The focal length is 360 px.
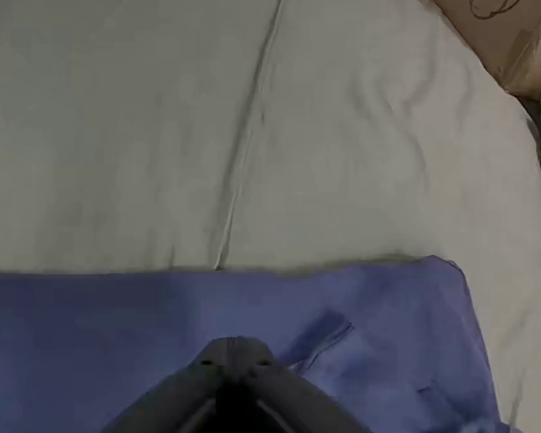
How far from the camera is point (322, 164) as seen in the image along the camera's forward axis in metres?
0.303

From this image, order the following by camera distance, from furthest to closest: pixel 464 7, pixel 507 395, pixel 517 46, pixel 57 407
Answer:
1. pixel 464 7
2. pixel 517 46
3. pixel 507 395
4. pixel 57 407

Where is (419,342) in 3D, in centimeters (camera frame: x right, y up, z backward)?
(10.0, -8.4, -22.2)

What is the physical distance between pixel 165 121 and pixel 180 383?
257mm

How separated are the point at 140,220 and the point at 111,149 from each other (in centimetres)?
7.2

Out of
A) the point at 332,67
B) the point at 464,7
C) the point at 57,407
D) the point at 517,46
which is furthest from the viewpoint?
the point at 464,7

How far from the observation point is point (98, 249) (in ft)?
0.737

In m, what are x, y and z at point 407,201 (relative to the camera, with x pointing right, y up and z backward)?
(0.119, 0.012, -0.301)

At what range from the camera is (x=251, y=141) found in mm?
302

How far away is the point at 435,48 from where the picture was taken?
48.2 cm

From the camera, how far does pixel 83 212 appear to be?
0.236 metres

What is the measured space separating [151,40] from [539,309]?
0.483 metres

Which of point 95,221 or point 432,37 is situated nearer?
point 95,221

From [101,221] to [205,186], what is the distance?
8.2 cm

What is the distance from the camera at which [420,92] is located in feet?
1.308

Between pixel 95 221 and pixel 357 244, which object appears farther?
pixel 357 244

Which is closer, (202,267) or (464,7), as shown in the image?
(202,267)

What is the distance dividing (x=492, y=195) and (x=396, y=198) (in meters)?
0.125

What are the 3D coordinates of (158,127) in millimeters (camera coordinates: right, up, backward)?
(-95, 76, -291)

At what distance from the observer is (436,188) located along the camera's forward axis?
0.318m

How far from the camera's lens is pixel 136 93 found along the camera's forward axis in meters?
0.308

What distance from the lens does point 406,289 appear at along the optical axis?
23.8cm

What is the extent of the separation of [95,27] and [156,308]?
1.151 ft
